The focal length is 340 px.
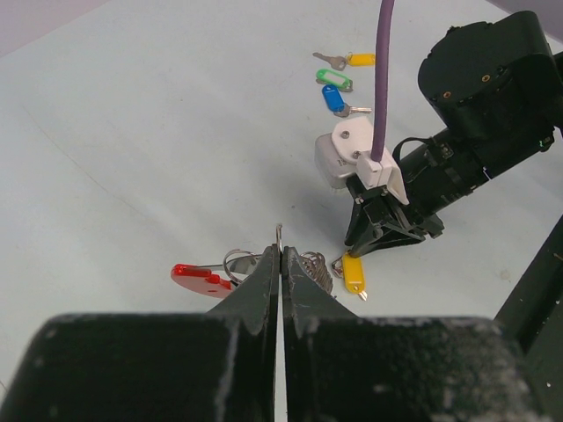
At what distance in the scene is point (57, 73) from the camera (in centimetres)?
47.9

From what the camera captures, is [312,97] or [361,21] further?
[361,21]

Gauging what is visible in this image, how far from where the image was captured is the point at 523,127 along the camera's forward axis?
9.18 inches

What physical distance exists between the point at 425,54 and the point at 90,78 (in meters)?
0.50

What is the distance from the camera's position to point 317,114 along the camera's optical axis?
0.47 meters

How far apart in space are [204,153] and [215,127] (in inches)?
1.71

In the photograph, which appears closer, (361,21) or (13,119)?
(13,119)

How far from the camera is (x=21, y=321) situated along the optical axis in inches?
13.61

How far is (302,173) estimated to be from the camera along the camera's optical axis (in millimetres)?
435

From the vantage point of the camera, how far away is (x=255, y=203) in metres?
0.41

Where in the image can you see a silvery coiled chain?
(317, 268)

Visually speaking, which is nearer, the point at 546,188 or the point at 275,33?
the point at 546,188

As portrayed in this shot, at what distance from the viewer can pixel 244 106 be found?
1.555ft

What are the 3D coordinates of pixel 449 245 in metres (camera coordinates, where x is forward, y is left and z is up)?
(0.407, -0.196, -0.038)

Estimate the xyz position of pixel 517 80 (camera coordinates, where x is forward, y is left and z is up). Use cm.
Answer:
(20.7, -14.2, 8.1)

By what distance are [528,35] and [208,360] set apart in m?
0.25

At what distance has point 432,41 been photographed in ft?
1.79

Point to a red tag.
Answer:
[198,275]

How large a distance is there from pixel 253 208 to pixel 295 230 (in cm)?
5.6
